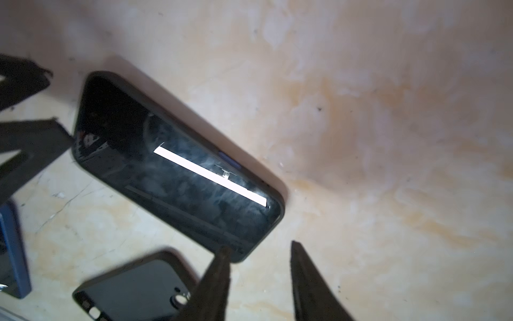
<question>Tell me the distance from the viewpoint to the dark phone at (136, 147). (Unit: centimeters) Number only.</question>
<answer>12.5</answer>
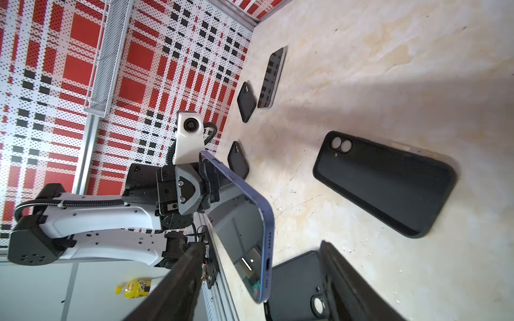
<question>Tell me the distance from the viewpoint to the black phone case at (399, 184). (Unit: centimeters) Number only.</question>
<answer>19.3</answer>
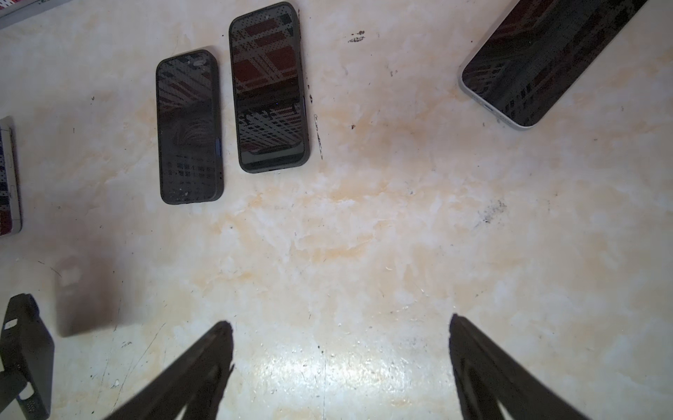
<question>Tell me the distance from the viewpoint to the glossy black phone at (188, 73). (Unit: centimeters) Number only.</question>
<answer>25.1</answer>
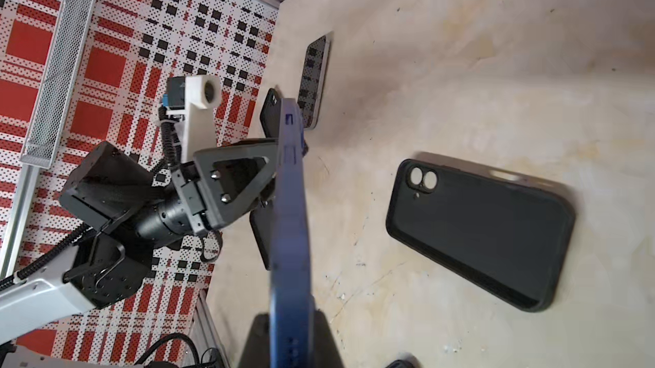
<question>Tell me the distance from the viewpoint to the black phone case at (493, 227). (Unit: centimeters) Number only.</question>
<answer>25.6</answer>
